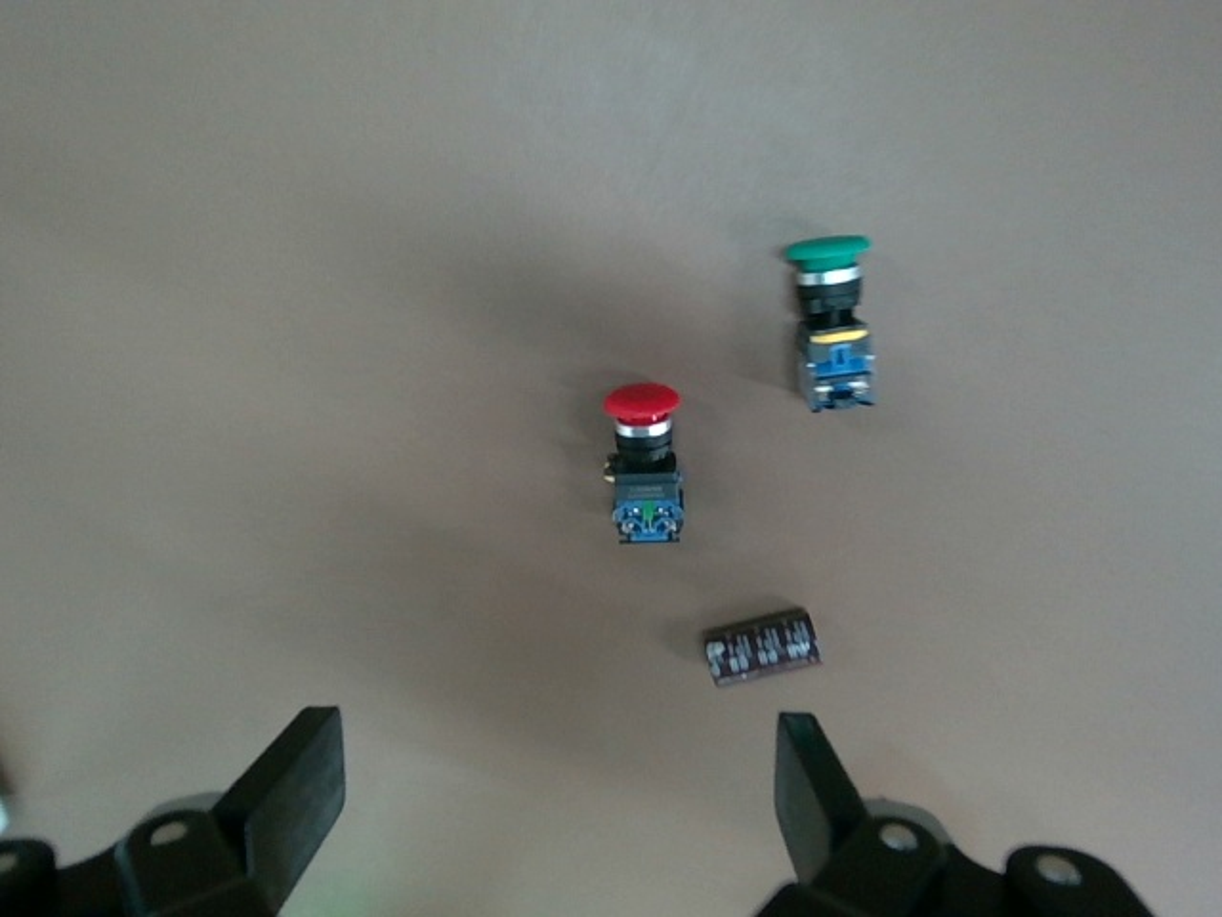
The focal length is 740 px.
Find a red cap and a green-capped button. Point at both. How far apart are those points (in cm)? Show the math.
Red cap: pixel (638, 405), depth ≈ 36.3 cm
Green-capped button: pixel (816, 256), depth ≈ 33.1 cm
Gap in the image plane ≈ 10.2 cm
Depth gap = 36.3 - 33.1 = 3.2 cm
Distance = √(gap in the image plane² + depth gap²) = √(10.2² + 3.2²) = 10.7 cm
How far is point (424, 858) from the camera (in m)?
0.512
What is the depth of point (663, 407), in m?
0.363
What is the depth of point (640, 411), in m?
0.359
